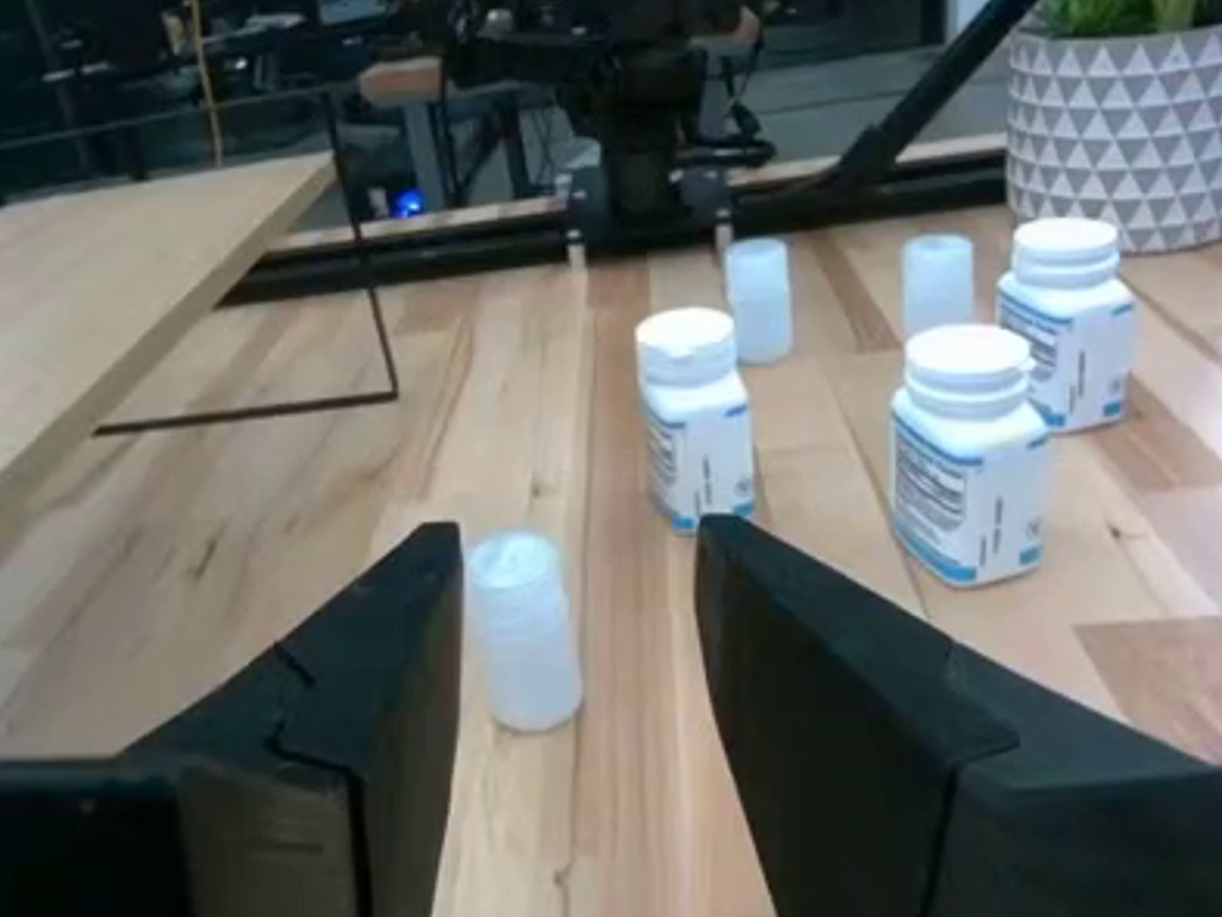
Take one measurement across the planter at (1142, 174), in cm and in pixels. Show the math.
True span ≈ 12.0 cm
Edges: (1142, 38), (1142, 250)
Span in pixels = 250 - 38 = 212 px
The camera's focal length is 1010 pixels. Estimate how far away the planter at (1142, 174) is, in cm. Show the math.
Distance from the camera = focal length * true span / span in pixels = 1010 * 12.0 / 212 = 57.2 cm
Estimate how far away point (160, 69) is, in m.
4.15
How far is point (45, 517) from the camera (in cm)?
54.2
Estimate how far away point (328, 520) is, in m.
0.49
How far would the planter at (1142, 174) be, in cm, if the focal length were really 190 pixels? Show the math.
Distance from the camera = focal length * true span / span in pixels = 190 * 12.0 / 212 = 10.8 cm
